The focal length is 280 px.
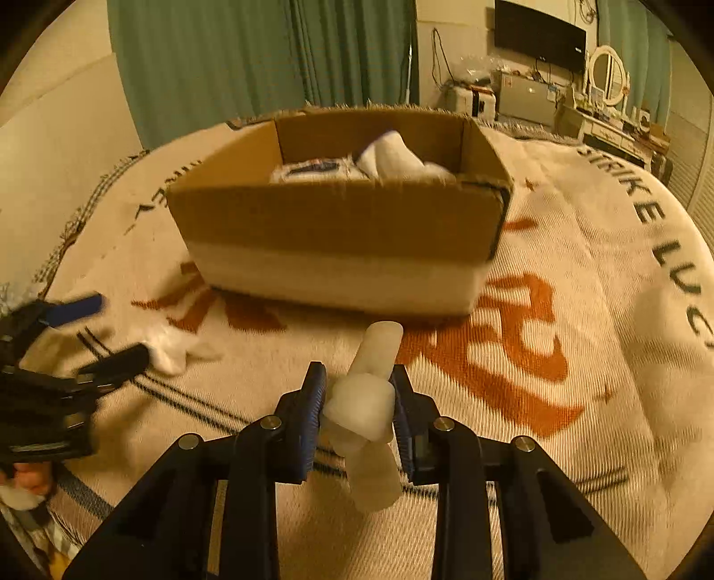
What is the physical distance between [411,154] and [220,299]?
216 millimetres

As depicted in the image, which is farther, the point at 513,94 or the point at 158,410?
the point at 513,94

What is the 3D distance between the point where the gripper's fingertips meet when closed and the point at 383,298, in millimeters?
54

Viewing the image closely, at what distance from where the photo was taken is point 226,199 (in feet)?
0.427

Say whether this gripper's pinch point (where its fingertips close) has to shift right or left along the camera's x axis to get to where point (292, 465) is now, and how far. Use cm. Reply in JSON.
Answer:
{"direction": "left", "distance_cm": 1.8}

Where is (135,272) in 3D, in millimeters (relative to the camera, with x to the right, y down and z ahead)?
(-253, -31, 240)

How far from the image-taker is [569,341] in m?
0.159

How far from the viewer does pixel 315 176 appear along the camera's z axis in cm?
23.0

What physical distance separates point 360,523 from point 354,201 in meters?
0.163

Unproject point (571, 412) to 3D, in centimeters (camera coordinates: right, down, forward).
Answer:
(14.4, 7.5, 13.0)

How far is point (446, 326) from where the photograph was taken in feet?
0.595

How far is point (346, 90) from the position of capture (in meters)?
1.671

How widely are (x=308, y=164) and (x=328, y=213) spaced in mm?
154

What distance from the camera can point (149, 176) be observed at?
1.158 feet

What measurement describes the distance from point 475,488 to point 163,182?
531 millimetres

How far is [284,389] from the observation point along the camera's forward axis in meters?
0.163

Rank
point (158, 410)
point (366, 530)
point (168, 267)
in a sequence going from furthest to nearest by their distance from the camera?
point (168, 267) → point (158, 410) → point (366, 530)

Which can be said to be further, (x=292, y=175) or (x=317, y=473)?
(x=292, y=175)

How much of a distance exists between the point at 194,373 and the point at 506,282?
253 mm

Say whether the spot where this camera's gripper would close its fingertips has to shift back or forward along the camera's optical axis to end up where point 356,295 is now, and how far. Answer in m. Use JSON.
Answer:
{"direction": "forward", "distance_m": 0.037}

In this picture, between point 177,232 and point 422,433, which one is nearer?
point 422,433

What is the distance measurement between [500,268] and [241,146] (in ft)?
0.849

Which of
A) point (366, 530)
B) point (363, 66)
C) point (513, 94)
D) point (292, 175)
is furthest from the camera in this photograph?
point (363, 66)

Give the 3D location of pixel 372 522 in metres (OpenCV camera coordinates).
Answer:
(0.009, 0.117, 0.109)

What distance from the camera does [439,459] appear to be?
0.215 feet

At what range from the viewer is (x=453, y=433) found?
70 millimetres

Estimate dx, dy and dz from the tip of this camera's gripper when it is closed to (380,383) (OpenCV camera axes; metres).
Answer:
(0.008, -0.005, -0.029)
